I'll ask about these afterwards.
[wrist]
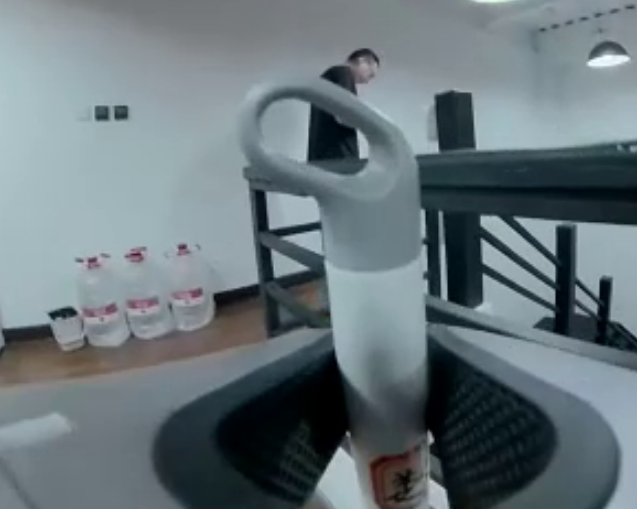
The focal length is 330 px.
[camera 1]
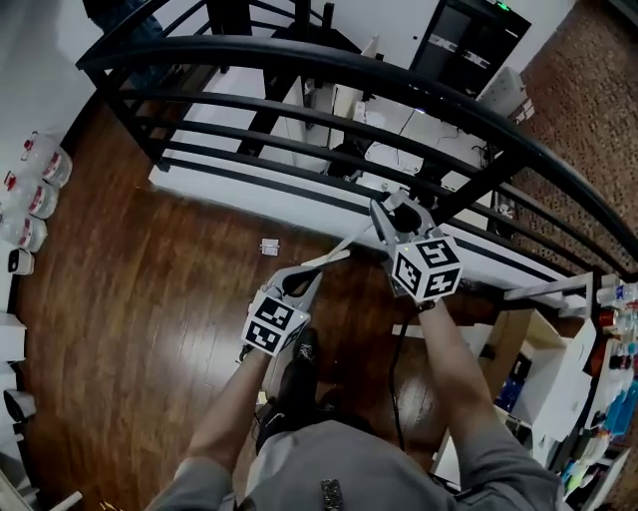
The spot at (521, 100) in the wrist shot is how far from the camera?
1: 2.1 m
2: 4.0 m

2

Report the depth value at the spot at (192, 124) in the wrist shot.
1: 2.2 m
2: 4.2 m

1

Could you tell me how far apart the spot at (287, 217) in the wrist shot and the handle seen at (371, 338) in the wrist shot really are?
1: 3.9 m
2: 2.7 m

2

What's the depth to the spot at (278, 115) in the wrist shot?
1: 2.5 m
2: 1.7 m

1

